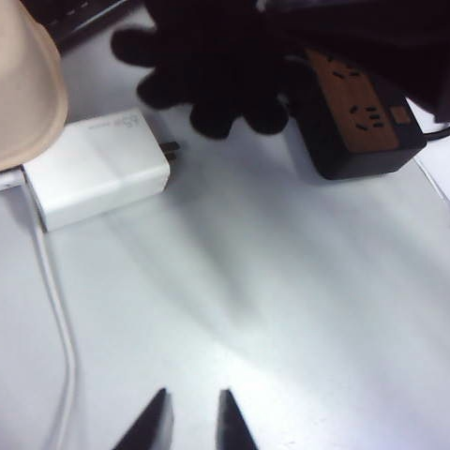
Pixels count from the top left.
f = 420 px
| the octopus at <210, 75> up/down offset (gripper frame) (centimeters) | 4 up |
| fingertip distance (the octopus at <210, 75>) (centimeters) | 15 |
